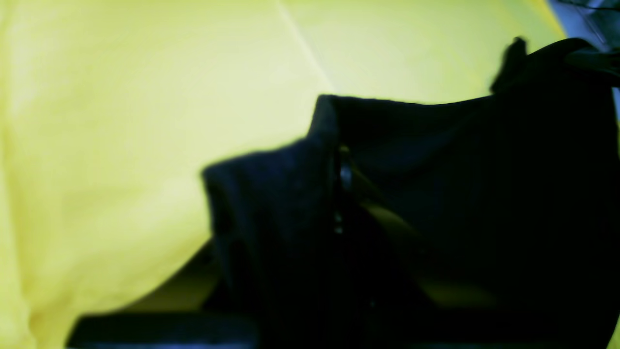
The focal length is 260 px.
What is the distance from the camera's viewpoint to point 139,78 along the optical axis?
174 mm

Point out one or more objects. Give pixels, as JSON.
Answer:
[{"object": "yellow cloth", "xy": [120, 120]}]

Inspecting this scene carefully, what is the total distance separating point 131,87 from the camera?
17.1 centimetres

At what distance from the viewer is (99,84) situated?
16.6 centimetres
